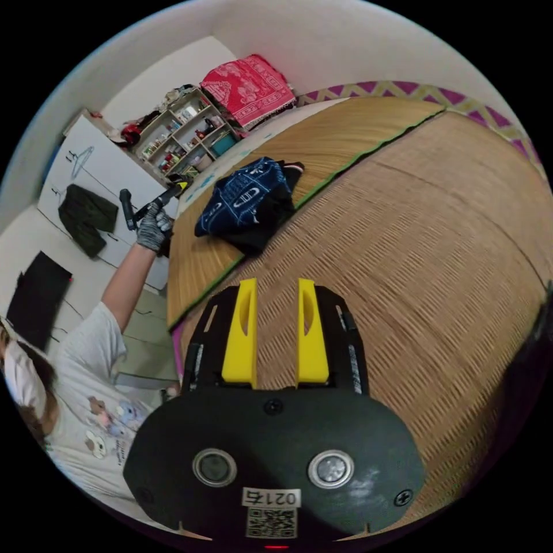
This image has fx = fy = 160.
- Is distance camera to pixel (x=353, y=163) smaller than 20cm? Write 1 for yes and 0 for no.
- 0
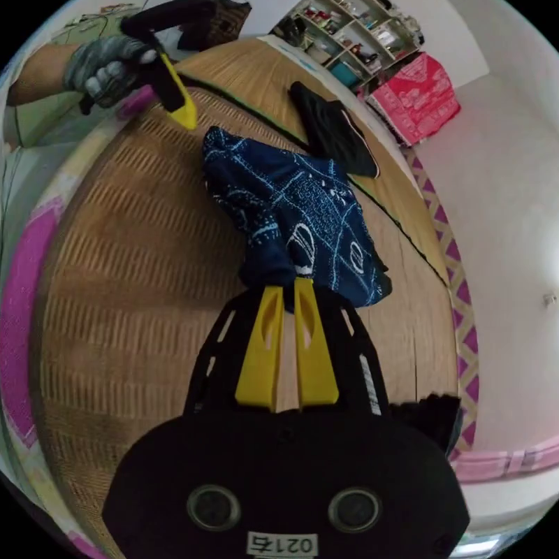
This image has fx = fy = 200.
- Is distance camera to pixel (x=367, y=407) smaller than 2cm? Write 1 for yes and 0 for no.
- 0
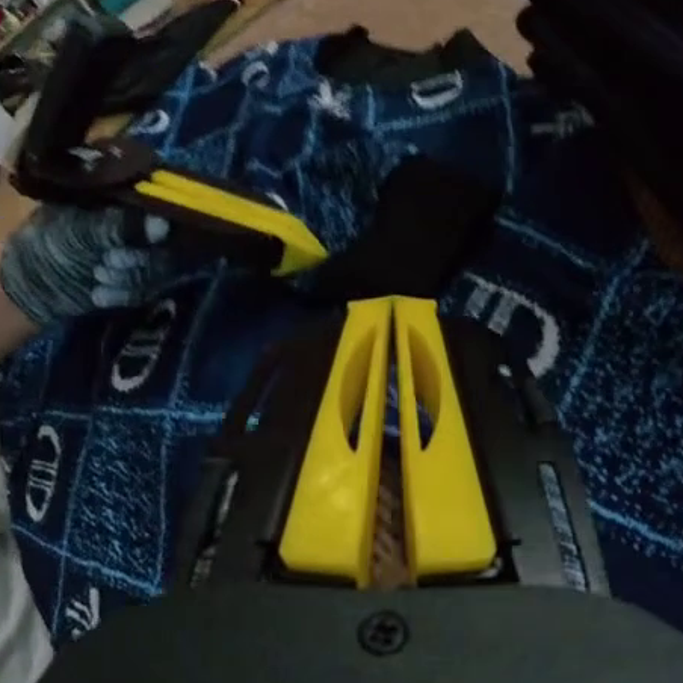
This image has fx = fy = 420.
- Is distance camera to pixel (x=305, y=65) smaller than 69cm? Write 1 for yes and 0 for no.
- 1
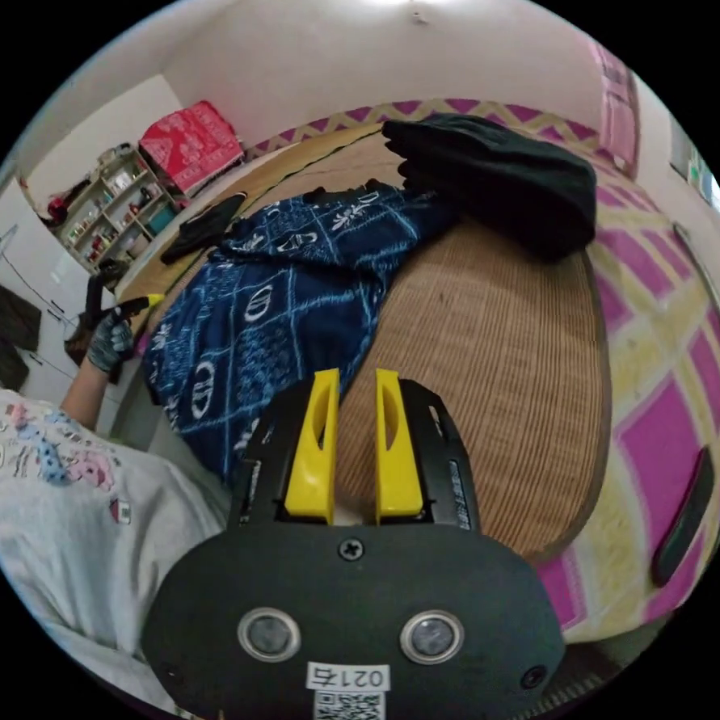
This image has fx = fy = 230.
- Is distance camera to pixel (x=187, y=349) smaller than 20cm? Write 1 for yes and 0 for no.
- 0
